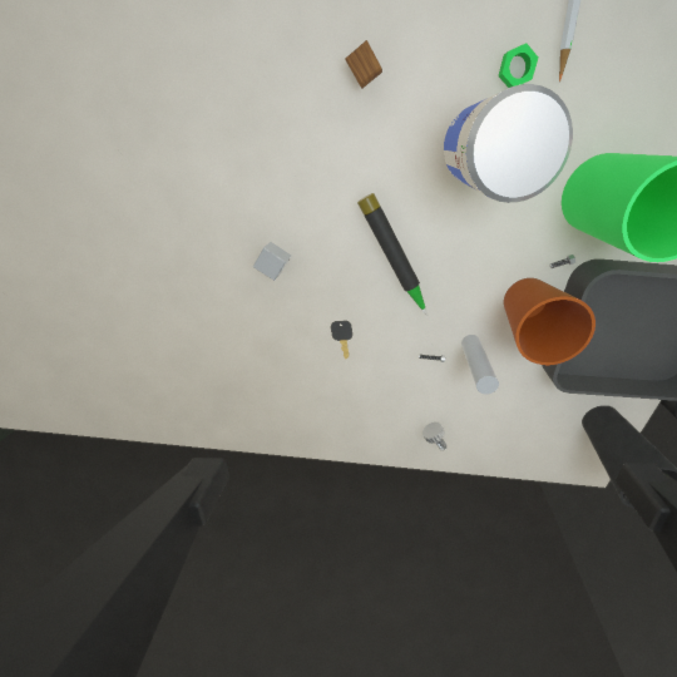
Say the move that gets the fingers lined up with the can at (510, 143). Roughly is fine.

Just 3 inches to the right and 3 inches up.

For alignment with the cylinder at (479, 365), is a rightward move of the end effector required?

Yes.

Find the left/right offset of the cup at (548, 324) relative to the tips of the gripper. Roughly is fine.

Estimate: 6 inches to the right.

From where the fingers are now, what move reaches the mug at (658, 208)? Give all three directions. Roughly is fine.

That's 9 inches to the right, 1 inch up and 10 inches forward.

How should I move, left or right, to get my gripper in line with the cube at (364, 64)?

Easy: left.

Distance, please: fingertips to point (420, 72). Roughly is fine.

roughly 13 inches

